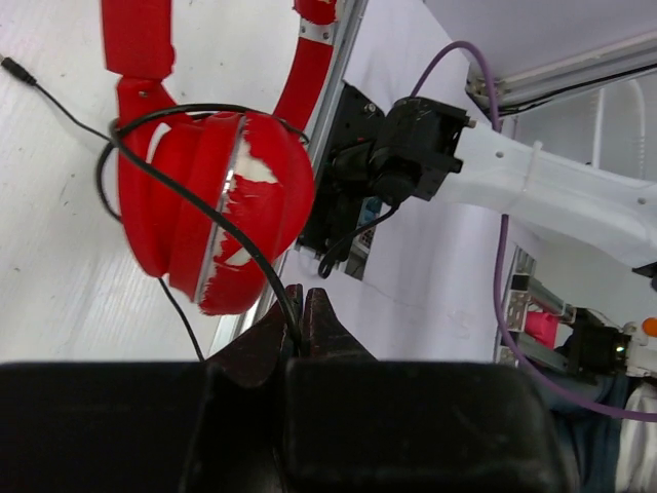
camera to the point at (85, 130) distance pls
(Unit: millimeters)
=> About 304 millimeters
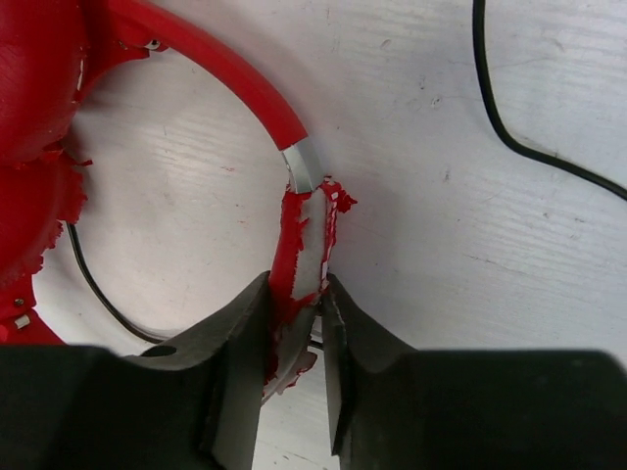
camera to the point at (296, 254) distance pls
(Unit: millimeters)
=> About 125 millimeters
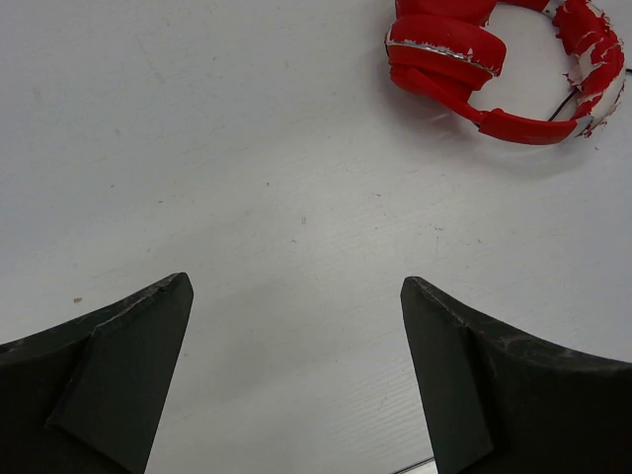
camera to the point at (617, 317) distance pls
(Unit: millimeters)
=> About 295 millimeters
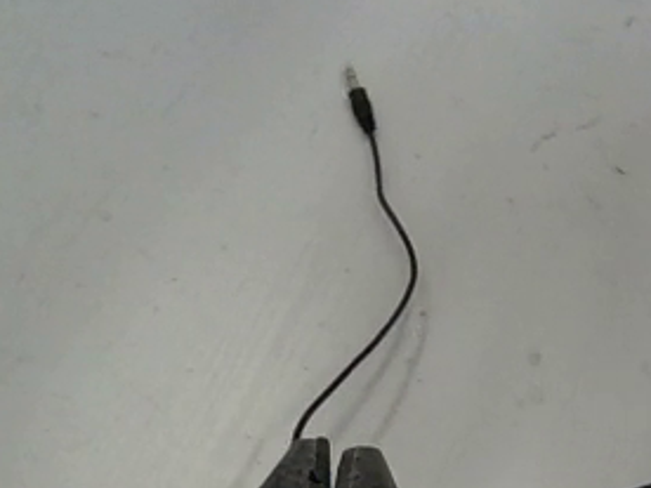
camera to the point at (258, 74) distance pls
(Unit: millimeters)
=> About 416 millimeters
